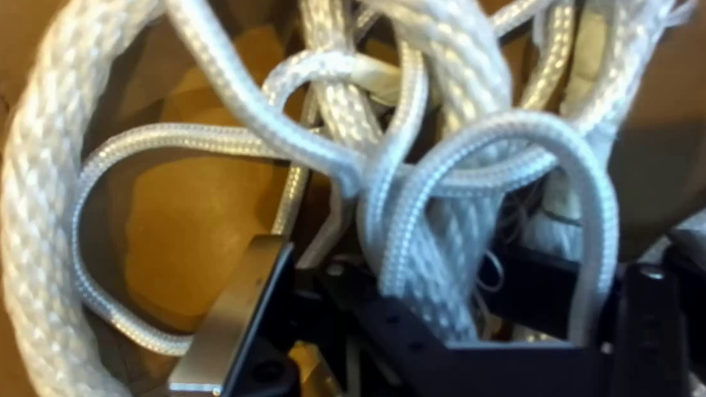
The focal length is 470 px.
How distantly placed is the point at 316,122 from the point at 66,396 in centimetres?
10.6

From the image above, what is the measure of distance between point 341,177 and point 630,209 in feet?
0.310

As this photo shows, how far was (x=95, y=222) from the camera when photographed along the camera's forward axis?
0.151m

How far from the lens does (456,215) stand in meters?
0.126

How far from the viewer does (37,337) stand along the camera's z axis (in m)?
0.133

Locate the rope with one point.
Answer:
(44, 217)

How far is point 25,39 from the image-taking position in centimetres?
13.5

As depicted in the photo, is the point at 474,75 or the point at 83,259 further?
the point at 83,259

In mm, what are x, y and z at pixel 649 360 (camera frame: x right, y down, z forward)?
(52, 28, 80)

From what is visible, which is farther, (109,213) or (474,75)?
(109,213)

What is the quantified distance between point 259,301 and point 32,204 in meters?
0.072

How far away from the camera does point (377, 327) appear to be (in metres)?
0.095

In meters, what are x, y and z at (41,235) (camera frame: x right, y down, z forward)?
(-0.084, 0.010, 0.130)

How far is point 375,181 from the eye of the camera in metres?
0.121

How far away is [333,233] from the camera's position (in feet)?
0.463

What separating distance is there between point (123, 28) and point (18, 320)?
0.085 metres

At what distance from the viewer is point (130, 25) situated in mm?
126
